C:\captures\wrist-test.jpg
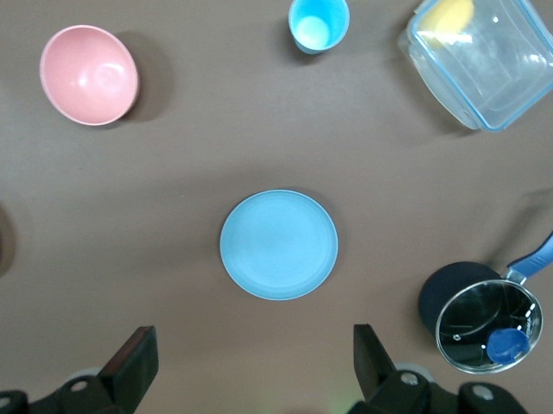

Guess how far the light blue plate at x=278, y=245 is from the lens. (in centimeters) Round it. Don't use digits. fifty-nine centimetres
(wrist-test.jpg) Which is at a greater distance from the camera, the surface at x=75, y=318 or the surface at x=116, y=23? the surface at x=75, y=318
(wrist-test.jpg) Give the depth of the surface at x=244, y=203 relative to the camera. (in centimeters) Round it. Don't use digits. fifty-six centimetres
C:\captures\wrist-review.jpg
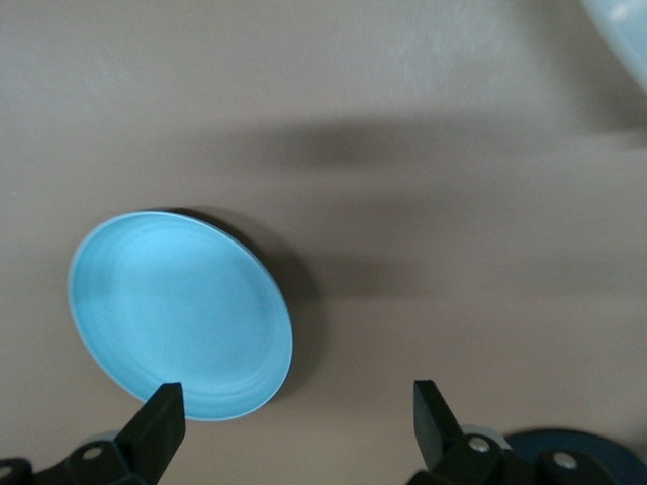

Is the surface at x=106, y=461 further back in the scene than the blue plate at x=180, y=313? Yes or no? no
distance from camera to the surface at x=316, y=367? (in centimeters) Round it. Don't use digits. thirty-four centimetres
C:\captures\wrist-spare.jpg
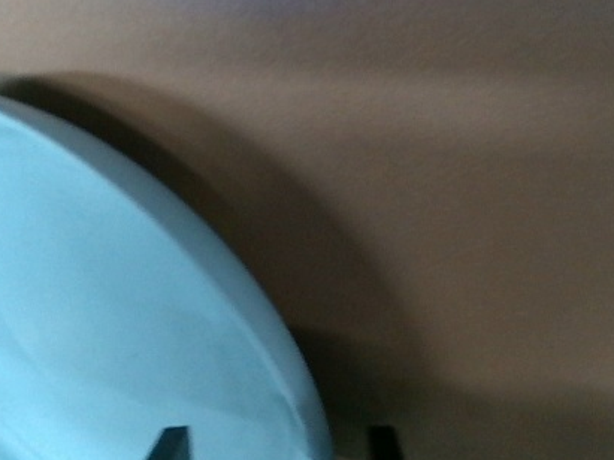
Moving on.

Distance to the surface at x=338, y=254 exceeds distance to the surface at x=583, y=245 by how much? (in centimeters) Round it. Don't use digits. three centimetres
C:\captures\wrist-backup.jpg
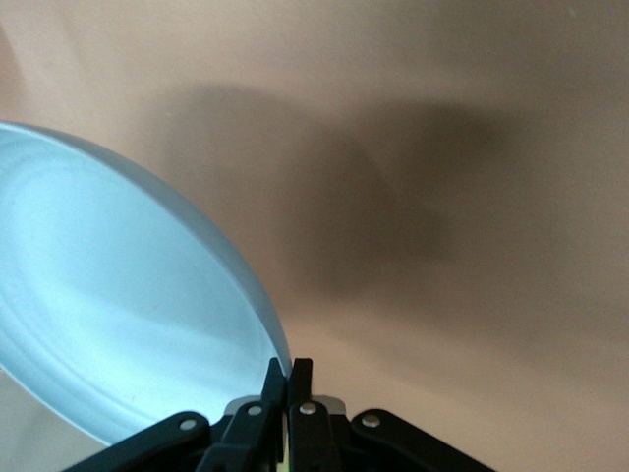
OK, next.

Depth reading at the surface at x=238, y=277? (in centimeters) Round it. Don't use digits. twelve centimetres
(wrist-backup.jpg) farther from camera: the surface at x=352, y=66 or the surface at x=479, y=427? the surface at x=479, y=427
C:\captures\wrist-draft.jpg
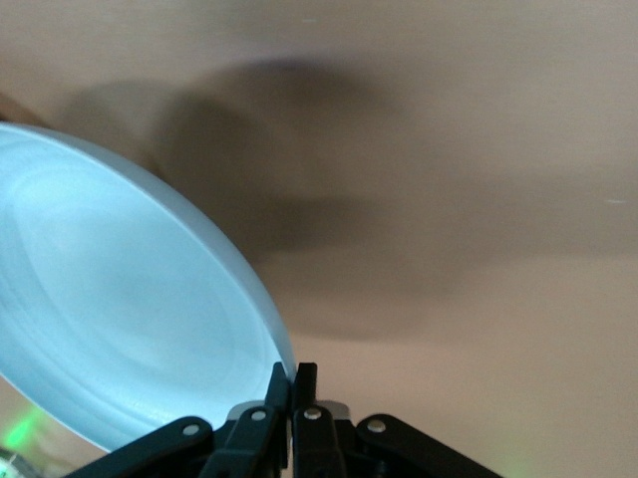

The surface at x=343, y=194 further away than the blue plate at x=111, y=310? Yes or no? yes
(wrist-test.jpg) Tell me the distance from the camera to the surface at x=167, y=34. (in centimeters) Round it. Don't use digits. fifty-one centimetres
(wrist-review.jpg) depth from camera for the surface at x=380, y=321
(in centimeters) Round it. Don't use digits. thirty-one centimetres
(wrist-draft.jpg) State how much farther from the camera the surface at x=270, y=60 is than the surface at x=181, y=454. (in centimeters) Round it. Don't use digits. nine centimetres
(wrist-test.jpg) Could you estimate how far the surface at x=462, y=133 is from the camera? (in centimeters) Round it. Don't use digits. fifty-five centimetres
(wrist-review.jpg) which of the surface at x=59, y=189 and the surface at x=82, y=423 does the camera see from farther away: the surface at x=82, y=423
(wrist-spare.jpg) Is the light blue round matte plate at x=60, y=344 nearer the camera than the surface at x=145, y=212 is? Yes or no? no
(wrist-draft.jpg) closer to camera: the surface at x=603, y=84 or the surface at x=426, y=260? the surface at x=603, y=84
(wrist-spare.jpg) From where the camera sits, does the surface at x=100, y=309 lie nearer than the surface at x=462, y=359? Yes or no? no
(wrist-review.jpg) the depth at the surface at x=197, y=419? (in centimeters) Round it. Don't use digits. thirty-five centimetres
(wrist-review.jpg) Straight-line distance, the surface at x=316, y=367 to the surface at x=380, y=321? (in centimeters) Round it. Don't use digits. seven centimetres
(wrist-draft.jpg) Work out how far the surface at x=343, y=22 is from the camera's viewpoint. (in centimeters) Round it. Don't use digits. seventeen centimetres
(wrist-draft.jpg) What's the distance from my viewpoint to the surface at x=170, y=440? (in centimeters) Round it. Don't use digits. ten centimetres
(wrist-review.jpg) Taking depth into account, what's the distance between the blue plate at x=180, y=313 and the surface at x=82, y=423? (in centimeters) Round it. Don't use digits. twenty-two centimetres
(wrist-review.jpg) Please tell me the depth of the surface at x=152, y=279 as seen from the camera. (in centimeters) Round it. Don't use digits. thirty-four centimetres
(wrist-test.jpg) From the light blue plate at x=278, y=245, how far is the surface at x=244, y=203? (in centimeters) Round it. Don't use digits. ten centimetres
